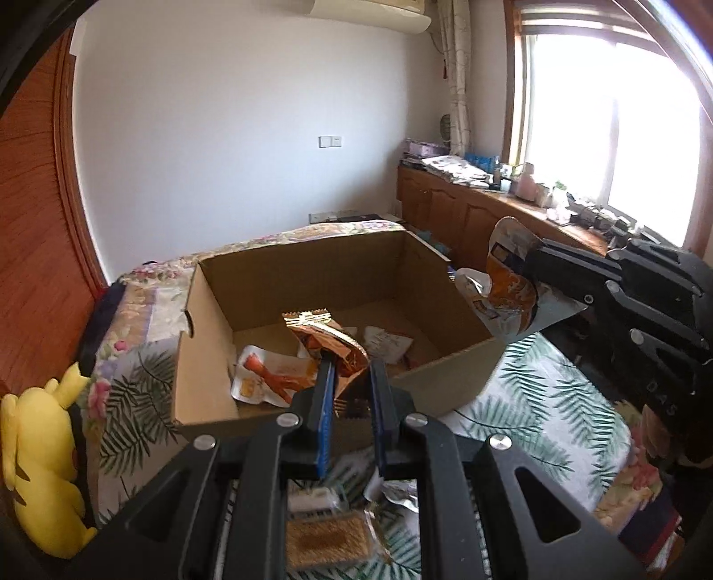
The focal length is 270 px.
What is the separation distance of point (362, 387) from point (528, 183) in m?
1.724

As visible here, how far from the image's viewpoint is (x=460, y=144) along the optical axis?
5.546 feet

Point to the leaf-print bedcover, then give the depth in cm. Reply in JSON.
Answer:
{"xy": [535, 402], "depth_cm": 28.5}

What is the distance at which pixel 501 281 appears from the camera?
0.450ft

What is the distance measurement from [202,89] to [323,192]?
48.43 inches

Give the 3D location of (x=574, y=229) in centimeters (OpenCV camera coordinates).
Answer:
(111.8, -34.1, 102.6)

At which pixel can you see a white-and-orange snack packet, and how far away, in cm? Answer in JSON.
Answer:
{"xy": [508, 290], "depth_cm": 13.6}

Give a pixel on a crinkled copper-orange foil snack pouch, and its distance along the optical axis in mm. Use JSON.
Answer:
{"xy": [328, 341], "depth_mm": 123}

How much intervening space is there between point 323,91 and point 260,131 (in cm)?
53.8

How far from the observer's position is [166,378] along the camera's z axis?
0.297m

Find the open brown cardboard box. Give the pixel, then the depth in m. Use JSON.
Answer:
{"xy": [210, 357], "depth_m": 0.253}

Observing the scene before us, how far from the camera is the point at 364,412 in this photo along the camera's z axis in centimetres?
12.1

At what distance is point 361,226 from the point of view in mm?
1381

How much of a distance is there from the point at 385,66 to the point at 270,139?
3.506 ft

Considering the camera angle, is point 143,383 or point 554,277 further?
point 143,383

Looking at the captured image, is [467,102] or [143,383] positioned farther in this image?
[467,102]

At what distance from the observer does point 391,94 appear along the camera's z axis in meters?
1.702

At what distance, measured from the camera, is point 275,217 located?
6.393 feet

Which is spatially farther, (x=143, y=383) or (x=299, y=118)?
(x=299, y=118)

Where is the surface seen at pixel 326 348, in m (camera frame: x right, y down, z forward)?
(-0.013, 0.023, 0.122)

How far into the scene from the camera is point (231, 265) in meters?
0.328
